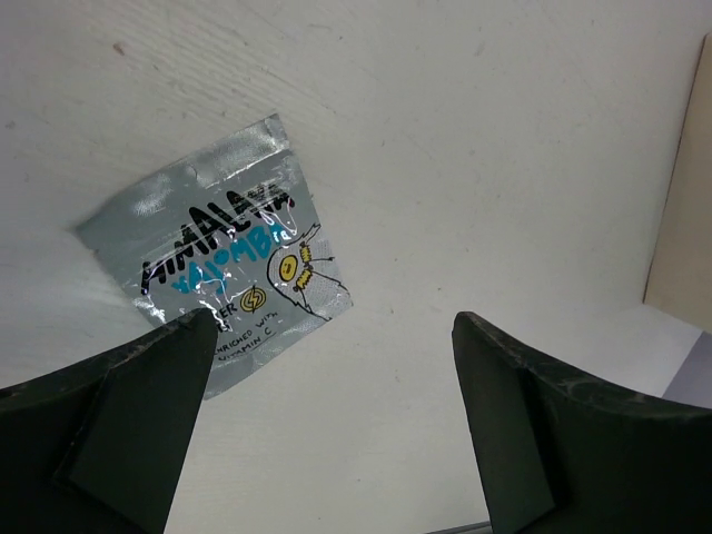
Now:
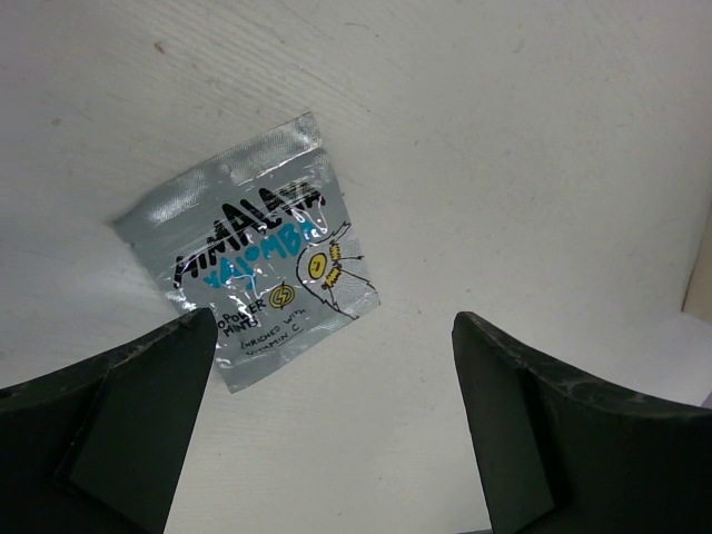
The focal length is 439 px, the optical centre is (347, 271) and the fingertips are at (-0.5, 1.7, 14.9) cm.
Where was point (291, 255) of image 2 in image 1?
[261, 258]
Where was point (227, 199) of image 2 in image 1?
[194, 203]
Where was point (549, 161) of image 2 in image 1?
[512, 160]
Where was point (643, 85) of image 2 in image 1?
[598, 86]
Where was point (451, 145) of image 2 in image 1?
[417, 145]
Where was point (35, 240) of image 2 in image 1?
out of view
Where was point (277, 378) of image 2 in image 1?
[251, 383]
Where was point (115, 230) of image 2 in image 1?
[77, 237]
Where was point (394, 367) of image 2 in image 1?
[369, 368]
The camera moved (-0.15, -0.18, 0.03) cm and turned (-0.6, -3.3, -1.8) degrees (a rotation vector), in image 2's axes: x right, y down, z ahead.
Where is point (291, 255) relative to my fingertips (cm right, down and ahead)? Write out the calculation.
Match in image 1: (261, 258)
Lens distortion: small
Without the rotation = (261, 258) rotated by (0.6, 3.3, 1.8) degrees = (287, 251)
Parallax in x = 287 - 291 = -4 px, too small to triangulate
Depth by eye ≈ 20.4 cm
Right of the camera = (x - centre x) * depth / focal length = (291 - 347) * 20.4 / 439 = -2.6 cm
Down from the camera = (y - centre y) * depth / focal length = (255 - 271) * 20.4 / 439 = -0.7 cm
From the fingertips = (right, down, depth) - fingertips = (-2.6, -0.7, 20.4) - (-0.5, 1.7, 14.9) = (-2.1, -2.4, 5.5) cm
Between the fingers? no
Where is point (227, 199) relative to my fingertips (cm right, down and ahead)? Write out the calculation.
Match in image 1: (194, 203)
Lens distortion: small
Without the rotation = (194, 203) rotated by (0.6, 3.3, 1.8) degrees = (224, 195)
Parallax in y = 195 - 199 = -4 px, too small to triangulate
Depth by eye ≈ 18.4 cm
Right of the camera = (x - centre x) * depth / focal length = (227 - 347) * 18.4 / 439 = -5.0 cm
Down from the camera = (y - centre y) * depth / focal length = (199 - 271) * 18.4 / 439 = -3.0 cm
From the fingertips = (right, down, depth) - fingertips = (-5.0, -3.0, 18.4) - (-0.5, 1.7, 14.9) = (-4.5, -4.7, 3.5) cm
Between the fingers? no
